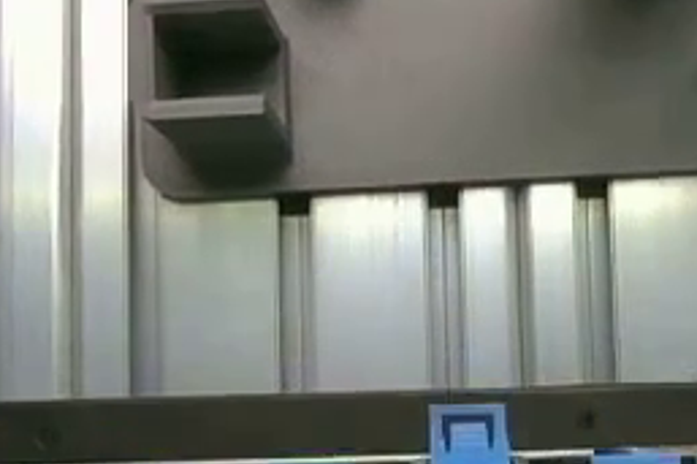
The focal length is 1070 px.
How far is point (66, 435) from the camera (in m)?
0.265
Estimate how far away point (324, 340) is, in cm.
28.3
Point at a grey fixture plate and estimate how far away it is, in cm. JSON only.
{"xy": [489, 52], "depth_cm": 28.6}
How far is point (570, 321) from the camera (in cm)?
28.5
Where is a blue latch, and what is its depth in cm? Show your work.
Position in the image: (470, 432)
Endpoints: (429, 446), (508, 446)
Size in pixels = 508 - 429 = 79 px
Actual size ~ 1.1 cm
Depth = focal length * actual size / size in pixels = 1070 * 1.1 / 79 = 14.9 cm
